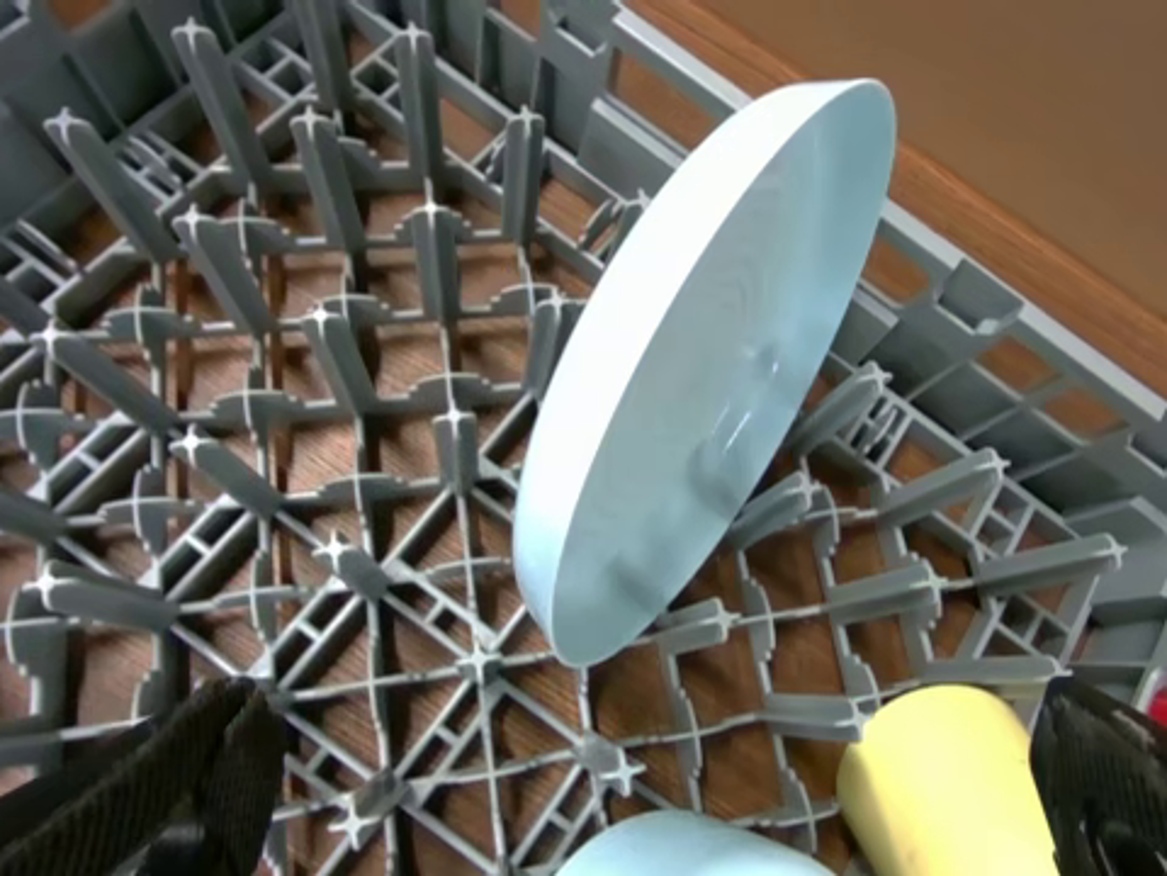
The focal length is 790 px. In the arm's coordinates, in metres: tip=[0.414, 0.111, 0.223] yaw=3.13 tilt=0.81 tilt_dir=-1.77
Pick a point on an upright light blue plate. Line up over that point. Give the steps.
Upright light blue plate: pixel (706, 366)
Where the gripper would land: (540, 717)
Offset right in the picture ≈ 0.047 m
Offset up in the picture ≈ 0.118 m
Picture right, in the arm's axes = (cos(yaw), sin(yaw)) = (cos(3.13), sin(3.13)) = (-1.000, 0.012)
Picture up, in the arm's axes = (-sin(yaw), cos(yaw)) = (-0.012, -1.000)
Move = offset right × picture right + offset up × picture up = 0.047 × (-1.000, 0.012) + 0.118 × (-0.012, -1.000) = (-0.048, -0.117) m
Goal = tip + move = (0.414, 0.111) + (-0.048, -0.117) = (0.366, -0.006) m
Length of the move = √((-0.048)² + (-0.117)²) = 0.126 m
Already lined up (within 0.02 m)? 0.126 ≥ 0.02, so no
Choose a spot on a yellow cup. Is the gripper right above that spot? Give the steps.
Yellow cup: pixel (963, 779)
Where the gripper would land: (540, 717)
Offset right in the picture ≈ 0.129 m
Offset up in the picture ≈ -0.017 m
Picture right, in the arm's axes = (cos(yaw), sin(yaw)) = (cos(3.13), sin(3.13)) = (-1.000, 0.012)
Picture up, in the arm's axes = (-sin(yaw), cos(yaw)) = (-0.012, -1.000)
Move = offset right × picture right + offset up × picture up = 0.129 × (-1.000, 0.012) + (-0.017) × (-0.012, -1.000) = (-0.129, 0.019) m
Goal = tip + move = (0.414, 0.111) + (-0.129, 0.019) = (0.285, 0.130) m
Length of the move = √((-0.129)² + 0.019²) = 0.130 m
Lined up (within 0.02 m)? 0.130 ≥ 0.02, so no
